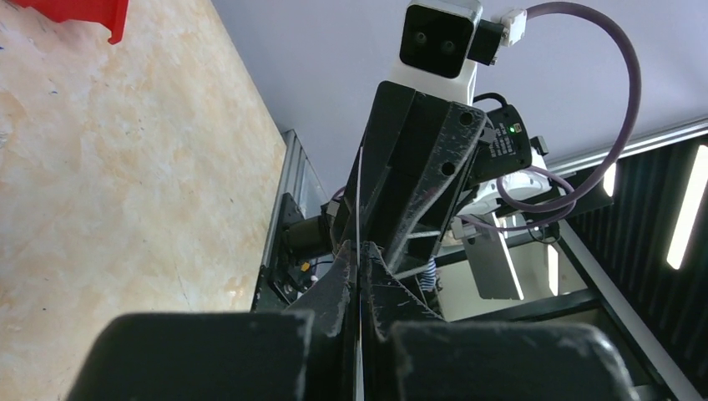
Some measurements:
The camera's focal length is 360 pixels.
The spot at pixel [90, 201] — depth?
Close to 248 millimeters.
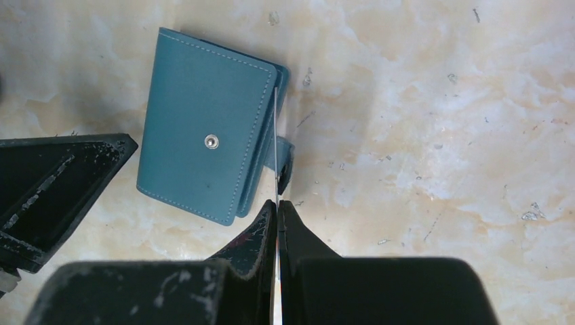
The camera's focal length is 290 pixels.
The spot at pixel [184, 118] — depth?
Close to 172 millimeters.
